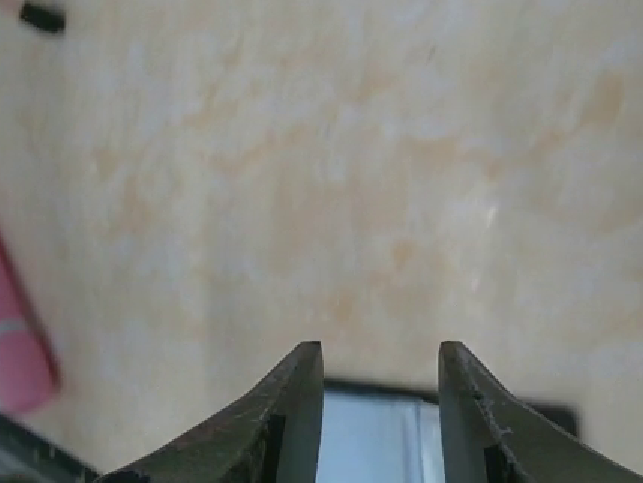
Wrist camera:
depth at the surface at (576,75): 237mm
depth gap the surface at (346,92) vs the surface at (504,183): 55mm
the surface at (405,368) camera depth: 304mm
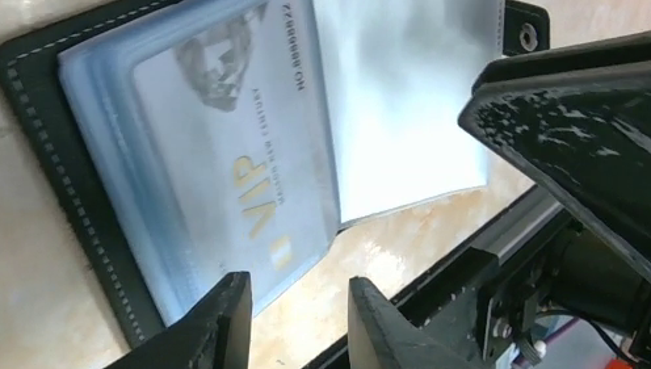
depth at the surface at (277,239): 179mm
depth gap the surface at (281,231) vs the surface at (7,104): 61mm
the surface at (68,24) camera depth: 121mm
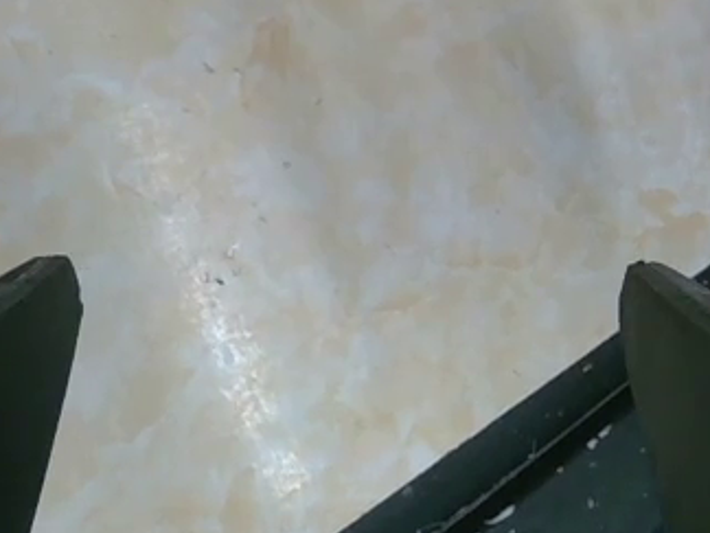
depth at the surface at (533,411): 423mm
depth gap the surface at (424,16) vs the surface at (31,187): 86mm
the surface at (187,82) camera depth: 331mm
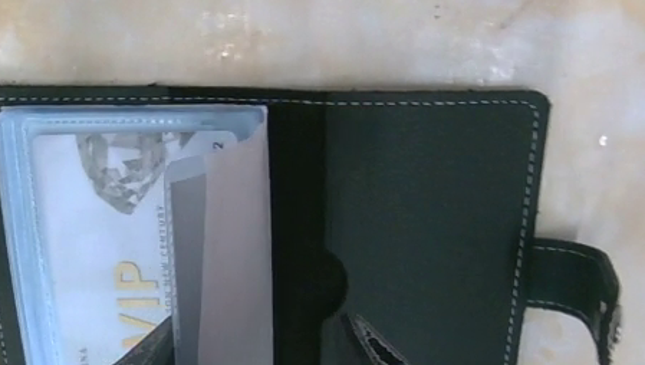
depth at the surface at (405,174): 173mm
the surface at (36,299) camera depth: 170mm
